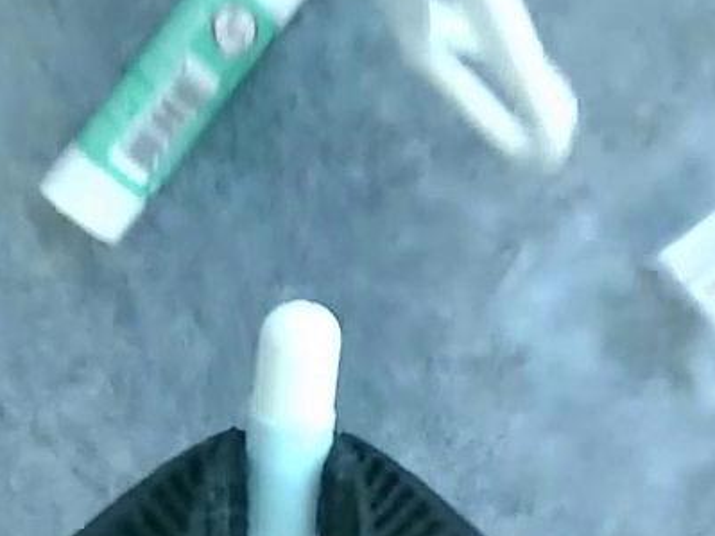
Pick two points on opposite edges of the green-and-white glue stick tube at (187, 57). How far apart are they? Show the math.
Physical span ≈ 2.0 cm
Edge pixels: (157, 34), (234, 93)
Span in the image = √((234 - 157)² + (93 - 34)²) = 97 px
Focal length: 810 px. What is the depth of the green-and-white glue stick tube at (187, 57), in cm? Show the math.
Depth = focal length × physical span / span in the image = 810 × 2.0 / 97 = 16.7 cm
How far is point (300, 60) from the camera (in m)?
0.185
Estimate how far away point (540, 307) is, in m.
0.179
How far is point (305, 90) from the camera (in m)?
0.185
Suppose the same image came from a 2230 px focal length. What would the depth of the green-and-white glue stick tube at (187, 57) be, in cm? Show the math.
Depth = focal length × physical span / span in the image = 2230 × 2.0 / 97 = 46.0 cm
